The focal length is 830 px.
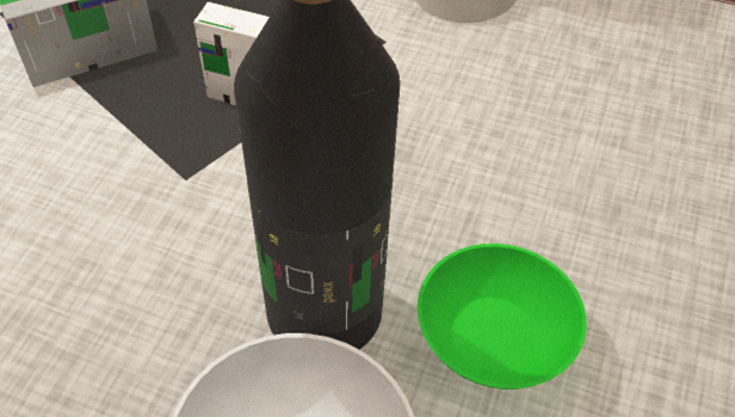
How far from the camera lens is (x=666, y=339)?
0.616 m

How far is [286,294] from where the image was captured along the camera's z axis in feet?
1.759

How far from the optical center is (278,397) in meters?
0.564

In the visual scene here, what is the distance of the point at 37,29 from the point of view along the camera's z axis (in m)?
0.716

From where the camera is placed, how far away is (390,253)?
25.82 inches

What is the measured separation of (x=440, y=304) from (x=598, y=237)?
5.88 inches

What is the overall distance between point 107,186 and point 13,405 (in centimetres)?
20.2

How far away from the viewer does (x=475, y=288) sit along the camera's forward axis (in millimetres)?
628

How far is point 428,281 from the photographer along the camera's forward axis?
23.62 inches

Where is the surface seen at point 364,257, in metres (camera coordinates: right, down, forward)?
(-0.002, 0.030, 0.509)

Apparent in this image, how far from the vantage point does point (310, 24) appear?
0.389 m

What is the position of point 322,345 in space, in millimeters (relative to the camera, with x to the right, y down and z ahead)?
(-30, 92, 550)

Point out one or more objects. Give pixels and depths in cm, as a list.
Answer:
- bottle (319, 154): 42.0 cm
- box (75, 14): 72.3 cm

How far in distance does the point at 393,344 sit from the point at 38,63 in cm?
41.6
